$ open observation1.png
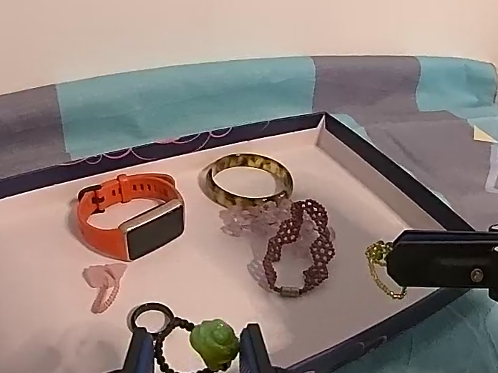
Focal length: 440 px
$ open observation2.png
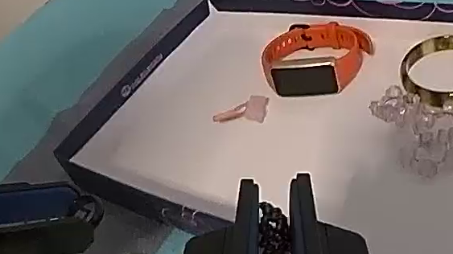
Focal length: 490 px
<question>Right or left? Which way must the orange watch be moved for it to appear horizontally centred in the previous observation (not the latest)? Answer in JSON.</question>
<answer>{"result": "right"}</answer>
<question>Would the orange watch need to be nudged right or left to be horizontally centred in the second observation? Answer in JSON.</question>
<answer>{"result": "left"}</answer>
